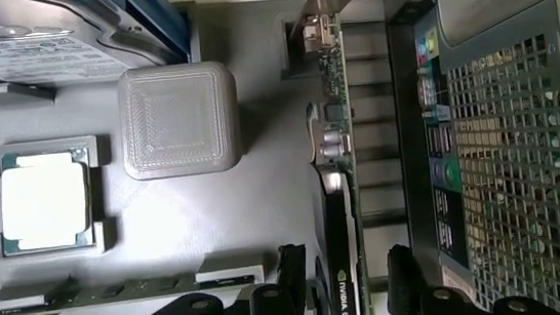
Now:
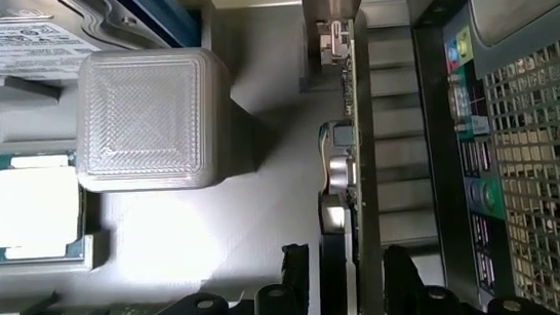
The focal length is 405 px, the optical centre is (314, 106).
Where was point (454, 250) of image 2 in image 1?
[419, 220]
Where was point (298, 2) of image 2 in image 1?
out of view
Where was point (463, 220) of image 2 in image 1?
[427, 193]
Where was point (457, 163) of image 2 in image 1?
[424, 145]
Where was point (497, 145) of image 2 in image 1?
[456, 130]
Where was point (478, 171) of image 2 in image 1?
[441, 152]
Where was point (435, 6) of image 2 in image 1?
[407, 7]
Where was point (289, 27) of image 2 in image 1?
[269, 20]
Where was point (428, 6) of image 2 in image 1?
[401, 7]
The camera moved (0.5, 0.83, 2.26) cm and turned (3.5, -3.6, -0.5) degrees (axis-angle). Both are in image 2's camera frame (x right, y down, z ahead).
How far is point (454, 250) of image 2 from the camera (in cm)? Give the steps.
In image 1: (419, 220)
Lens distortion: small
Corrected for the turn = (419, 220) rotated by (-3.5, 3.6, 0.5) degrees = (448, 251)
Parallax in x = 448 − 454 = -6 px, too small to triangulate
Depth by eye ≈ 20.1 cm
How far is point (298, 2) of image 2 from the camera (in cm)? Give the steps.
In image 1: out of view, so can't triangulate
Depth by eye ≈ 23.4 cm
